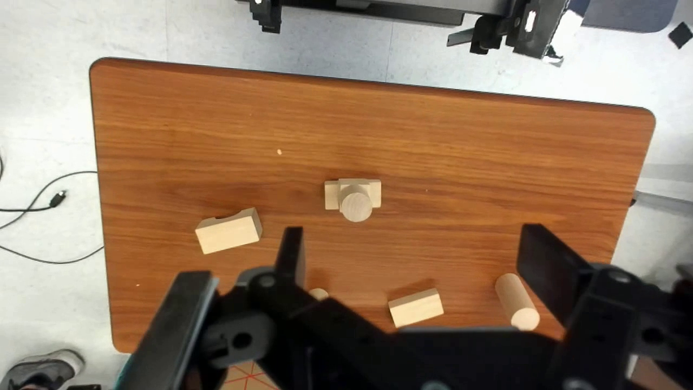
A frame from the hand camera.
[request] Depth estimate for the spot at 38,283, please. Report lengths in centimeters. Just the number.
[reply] 128.8
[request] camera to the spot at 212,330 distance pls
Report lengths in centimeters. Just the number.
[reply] 10.5
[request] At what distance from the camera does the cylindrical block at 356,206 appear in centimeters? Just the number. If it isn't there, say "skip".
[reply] 39.1
